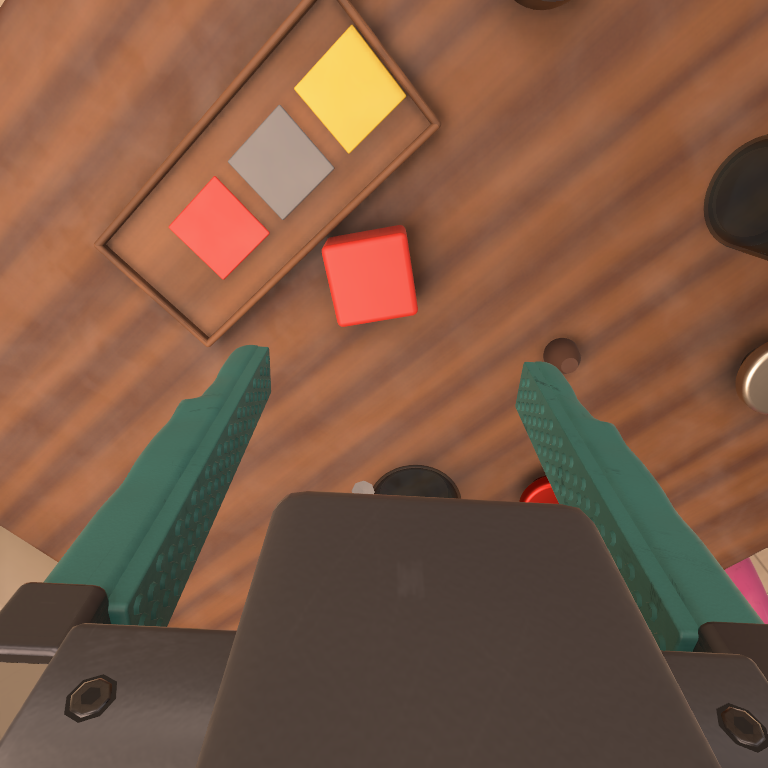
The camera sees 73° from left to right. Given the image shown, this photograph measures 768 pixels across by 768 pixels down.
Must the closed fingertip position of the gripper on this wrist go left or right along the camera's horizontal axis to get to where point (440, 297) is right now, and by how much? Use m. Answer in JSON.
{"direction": "right", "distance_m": 0.037}

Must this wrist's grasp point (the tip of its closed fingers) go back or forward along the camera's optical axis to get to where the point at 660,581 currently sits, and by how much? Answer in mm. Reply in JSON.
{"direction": "back", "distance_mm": 83}

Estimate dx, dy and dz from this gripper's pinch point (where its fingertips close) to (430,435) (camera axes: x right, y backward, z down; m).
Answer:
(0.035, -0.256, 0.045)

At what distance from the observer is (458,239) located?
13.94 inches

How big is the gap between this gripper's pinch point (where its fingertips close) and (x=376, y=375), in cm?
23.2

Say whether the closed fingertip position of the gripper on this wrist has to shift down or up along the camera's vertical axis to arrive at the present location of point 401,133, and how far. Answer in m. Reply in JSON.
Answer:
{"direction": "up", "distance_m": 0.152}

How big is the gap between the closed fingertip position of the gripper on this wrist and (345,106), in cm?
21.8

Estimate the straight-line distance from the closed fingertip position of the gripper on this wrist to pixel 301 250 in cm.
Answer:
20.5

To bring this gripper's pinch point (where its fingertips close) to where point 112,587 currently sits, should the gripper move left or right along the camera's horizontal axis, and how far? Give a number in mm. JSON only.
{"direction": "left", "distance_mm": 44}

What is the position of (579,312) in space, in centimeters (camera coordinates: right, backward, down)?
(14.3, -37.7, -5.2)

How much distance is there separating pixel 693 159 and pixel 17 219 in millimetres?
449

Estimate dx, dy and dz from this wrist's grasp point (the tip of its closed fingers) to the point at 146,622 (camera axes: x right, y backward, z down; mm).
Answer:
(-41, 88, 39)

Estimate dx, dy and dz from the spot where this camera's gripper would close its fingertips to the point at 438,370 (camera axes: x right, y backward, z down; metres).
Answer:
(0.038, -0.229, -0.008)

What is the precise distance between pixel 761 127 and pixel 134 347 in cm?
45.1

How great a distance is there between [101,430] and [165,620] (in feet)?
1.265

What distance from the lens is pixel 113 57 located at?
307 millimetres

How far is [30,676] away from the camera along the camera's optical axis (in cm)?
6.3

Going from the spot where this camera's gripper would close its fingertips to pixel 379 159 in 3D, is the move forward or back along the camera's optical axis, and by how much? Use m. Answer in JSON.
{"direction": "forward", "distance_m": 0.156}

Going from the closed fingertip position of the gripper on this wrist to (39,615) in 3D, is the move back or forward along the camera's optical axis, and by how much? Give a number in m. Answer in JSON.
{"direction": "back", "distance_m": 0.100}

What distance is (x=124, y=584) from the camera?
0.257 feet
